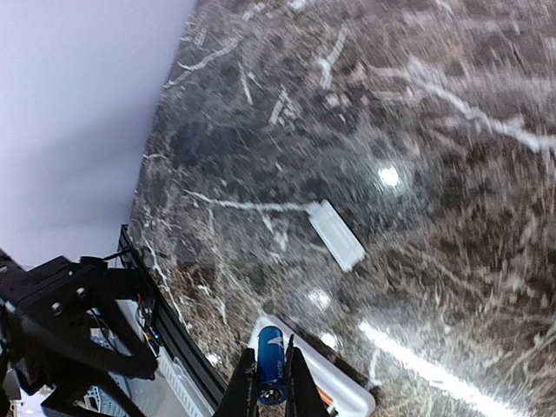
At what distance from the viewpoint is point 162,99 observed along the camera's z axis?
0.592 metres

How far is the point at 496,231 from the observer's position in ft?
0.467

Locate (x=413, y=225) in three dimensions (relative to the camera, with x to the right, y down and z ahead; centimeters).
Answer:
(9.7, 1.1, 18.5)

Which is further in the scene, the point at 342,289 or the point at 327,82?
the point at 327,82

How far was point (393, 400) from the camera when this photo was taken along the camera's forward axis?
17.1 cm

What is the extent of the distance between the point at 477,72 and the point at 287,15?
24.5cm

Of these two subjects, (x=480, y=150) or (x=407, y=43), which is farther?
(x=407, y=43)

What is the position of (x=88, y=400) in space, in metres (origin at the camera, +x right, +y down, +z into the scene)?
(-0.566, 0.596, 0.673)

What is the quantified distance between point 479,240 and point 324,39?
23.2 cm

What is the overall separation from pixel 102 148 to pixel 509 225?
0.722m

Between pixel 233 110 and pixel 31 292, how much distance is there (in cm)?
30.9

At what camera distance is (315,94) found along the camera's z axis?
0.868 ft

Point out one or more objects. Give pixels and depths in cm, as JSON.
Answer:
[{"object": "bluish battery", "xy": [271, 369], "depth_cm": 9.4}, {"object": "flat white strip", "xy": [336, 235], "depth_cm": 22.9}]

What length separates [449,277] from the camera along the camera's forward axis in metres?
0.161

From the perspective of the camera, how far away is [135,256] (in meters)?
0.577

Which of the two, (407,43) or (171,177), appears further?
(171,177)

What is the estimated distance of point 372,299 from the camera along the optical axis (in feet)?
0.658

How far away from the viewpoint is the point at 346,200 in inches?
9.00
